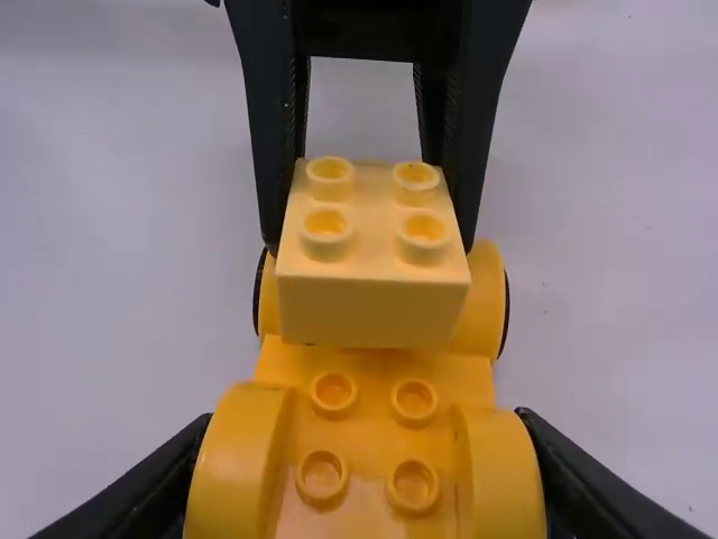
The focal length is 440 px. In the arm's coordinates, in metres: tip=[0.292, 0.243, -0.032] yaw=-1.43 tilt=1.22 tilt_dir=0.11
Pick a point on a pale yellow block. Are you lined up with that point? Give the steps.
Pale yellow block: at (374, 304)
Going straight down, the gripper lands at: (363, 436)
Error right in the image ≈ 0.000 m
Error up in the image ≈ 0.010 m
Image right, in the arm's axes = (cos(yaw), sin(yaw)) = (cos(-1.43), sin(-1.43)) = (0.140, -0.990)
Image up, in the arm's axes = (-sin(yaw), cos(yaw)) = (0.990, 0.140)
Move = error right × image right + error up × image up = 0.000 × (0.140, -0.990) + 0.010 × (0.990, 0.140) = (0.010, 0.001) m
Target = tip + move = (0.292, 0.243) + (0.010, 0.001) = (0.302, 0.244) m
Length of the move = √(0.010² + 0.001²) = 0.010 m
Lined up (within 0.02 m)? 0.010 < 0.02, so yes
